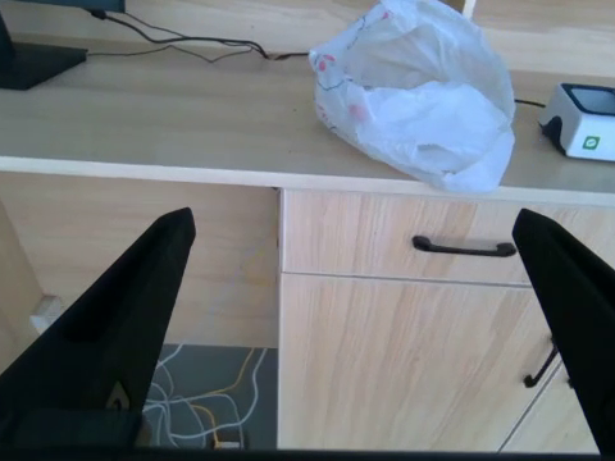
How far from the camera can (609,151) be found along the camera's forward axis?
0.527 metres

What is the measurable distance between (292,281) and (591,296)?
48.5 cm

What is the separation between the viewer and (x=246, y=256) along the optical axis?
1.165 meters

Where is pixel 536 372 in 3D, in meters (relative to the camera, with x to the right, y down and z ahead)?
(0.373, 0.231, 0.669)

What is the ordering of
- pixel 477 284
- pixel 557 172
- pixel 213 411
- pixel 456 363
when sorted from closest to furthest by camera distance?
1. pixel 557 172
2. pixel 477 284
3. pixel 456 363
4. pixel 213 411

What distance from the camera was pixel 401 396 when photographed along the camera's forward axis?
28.34 inches

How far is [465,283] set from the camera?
56.1 centimetres

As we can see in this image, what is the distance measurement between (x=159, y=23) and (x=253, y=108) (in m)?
0.360

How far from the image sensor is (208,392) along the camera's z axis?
1263mm

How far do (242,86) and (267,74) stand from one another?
0.074 m

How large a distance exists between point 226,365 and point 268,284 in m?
0.318

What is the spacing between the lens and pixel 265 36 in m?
0.829

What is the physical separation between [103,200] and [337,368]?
2.416 feet

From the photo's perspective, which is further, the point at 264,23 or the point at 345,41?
the point at 264,23

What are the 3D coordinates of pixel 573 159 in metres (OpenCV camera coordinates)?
(0.346, -0.092, 0.536)

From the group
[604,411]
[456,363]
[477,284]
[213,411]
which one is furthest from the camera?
[213,411]

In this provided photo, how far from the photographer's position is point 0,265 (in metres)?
1.102

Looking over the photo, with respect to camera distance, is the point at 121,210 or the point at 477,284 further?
the point at 121,210

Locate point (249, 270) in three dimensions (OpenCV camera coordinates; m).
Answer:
(-0.159, 0.114, 1.196)

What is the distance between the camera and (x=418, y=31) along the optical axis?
588 mm

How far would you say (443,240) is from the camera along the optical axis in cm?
52.0

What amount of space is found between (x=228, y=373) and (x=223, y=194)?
0.596 metres

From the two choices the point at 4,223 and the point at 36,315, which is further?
the point at 36,315
